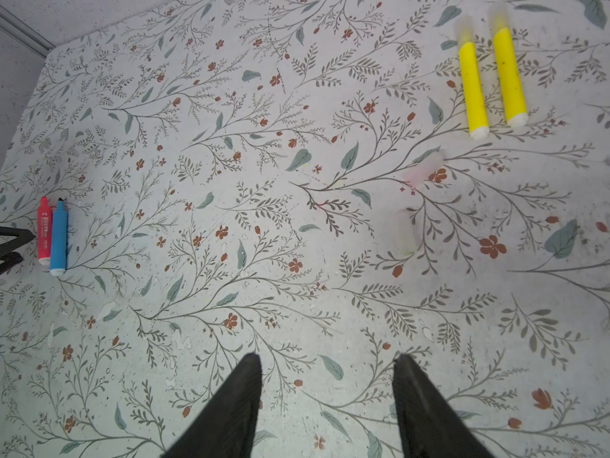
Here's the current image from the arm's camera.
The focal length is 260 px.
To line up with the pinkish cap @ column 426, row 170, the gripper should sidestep right.
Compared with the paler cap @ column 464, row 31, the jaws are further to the left in the image.
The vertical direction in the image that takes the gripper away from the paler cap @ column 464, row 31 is down.
